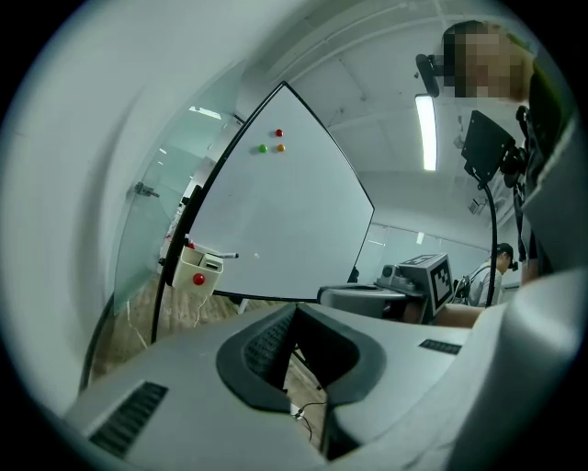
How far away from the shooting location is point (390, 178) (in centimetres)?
308.2

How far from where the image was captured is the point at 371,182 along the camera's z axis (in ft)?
11.175

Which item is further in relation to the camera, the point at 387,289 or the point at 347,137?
the point at 347,137

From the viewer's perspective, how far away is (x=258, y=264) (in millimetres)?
539

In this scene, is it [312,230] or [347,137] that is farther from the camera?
[347,137]

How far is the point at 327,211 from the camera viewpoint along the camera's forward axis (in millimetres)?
737

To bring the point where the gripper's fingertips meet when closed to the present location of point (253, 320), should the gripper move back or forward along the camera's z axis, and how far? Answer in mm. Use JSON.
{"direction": "back", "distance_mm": 32}

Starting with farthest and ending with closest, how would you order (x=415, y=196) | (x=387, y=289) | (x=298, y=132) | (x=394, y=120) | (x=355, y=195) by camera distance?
(x=415, y=196) → (x=394, y=120) → (x=355, y=195) → (x=298, y=132) → (x=387, y=289)

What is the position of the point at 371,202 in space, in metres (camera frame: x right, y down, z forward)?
(0.691, -0.280, 1.109)

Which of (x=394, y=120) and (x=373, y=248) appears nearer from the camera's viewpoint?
(x=394, y=120)

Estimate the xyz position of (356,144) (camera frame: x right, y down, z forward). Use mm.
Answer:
(1476, -2107, 2757)

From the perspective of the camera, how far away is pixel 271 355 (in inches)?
2.80

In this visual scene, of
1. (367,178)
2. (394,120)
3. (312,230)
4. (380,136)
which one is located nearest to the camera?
(312,230)

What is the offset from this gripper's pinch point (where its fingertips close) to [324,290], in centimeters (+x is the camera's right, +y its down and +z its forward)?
(2.9, 1.2, 4.3)

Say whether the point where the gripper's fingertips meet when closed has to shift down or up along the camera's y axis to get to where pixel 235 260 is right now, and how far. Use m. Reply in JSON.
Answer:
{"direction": "down", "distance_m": 0.041}

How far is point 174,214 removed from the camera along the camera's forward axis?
4.299 feet

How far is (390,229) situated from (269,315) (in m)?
3.612

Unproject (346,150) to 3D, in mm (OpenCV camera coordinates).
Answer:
(1360, -2133, 3065)

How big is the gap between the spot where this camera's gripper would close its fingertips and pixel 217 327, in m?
0.068

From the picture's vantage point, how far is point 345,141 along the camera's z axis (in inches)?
109.61

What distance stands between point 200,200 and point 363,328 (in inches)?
18.07

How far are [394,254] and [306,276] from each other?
2940mm

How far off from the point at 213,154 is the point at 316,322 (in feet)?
12.933

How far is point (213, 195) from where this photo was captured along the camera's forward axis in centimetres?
38.6

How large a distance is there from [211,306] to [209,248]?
148.7 cm

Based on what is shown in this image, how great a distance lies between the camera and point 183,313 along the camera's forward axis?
42.19 inches

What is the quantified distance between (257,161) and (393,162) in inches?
144.99
